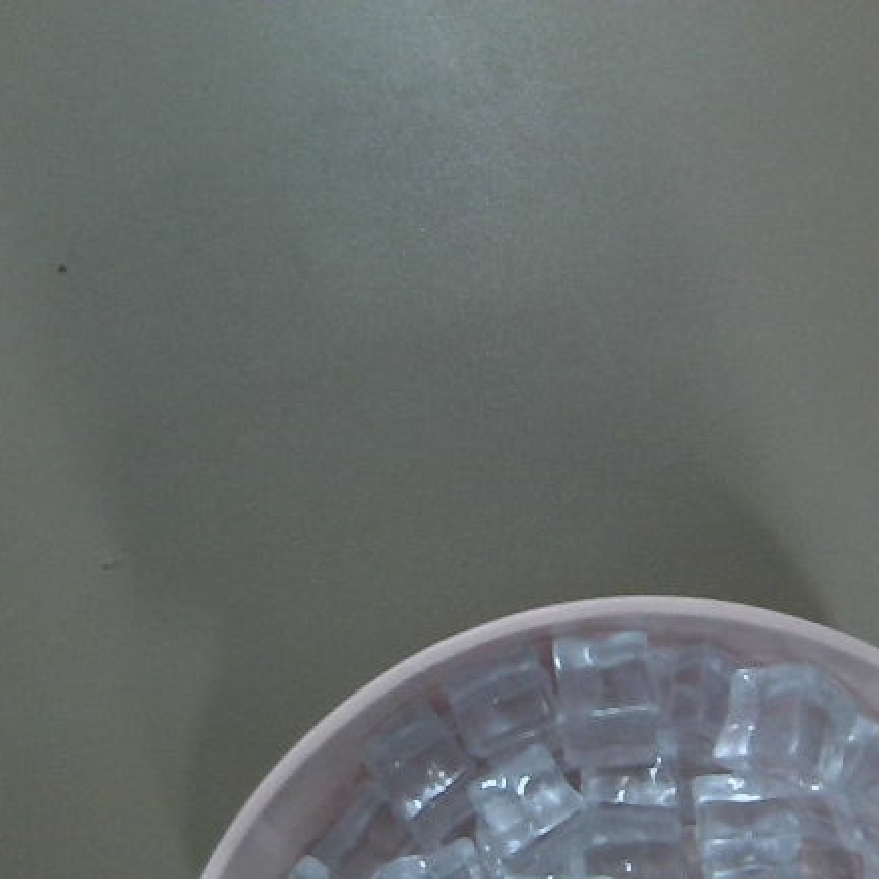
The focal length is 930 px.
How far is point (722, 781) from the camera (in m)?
0.216
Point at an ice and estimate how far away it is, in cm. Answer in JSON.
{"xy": [609, 710], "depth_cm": 21.3}
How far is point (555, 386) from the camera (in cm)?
28.9
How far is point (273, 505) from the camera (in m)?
0.290
